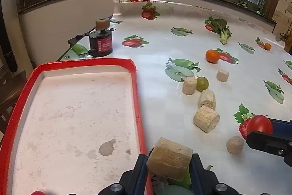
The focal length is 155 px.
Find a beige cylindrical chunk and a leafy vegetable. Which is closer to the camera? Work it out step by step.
Beige cylindrical chunk: at (171, 162), depth ≈ 11.0 cm
Leafy vegetable: at (220, 26), depth ≈ 53.1 cm
Depths: 11.0 < 53.1
Answer: beige cylindrical chunk
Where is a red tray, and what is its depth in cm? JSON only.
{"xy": [136, 94], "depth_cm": 22.3}
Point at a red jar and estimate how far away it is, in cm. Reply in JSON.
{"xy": [101, 43], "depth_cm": 30.4}
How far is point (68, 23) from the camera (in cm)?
111.6
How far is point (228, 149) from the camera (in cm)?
21.2
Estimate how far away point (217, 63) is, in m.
0.375
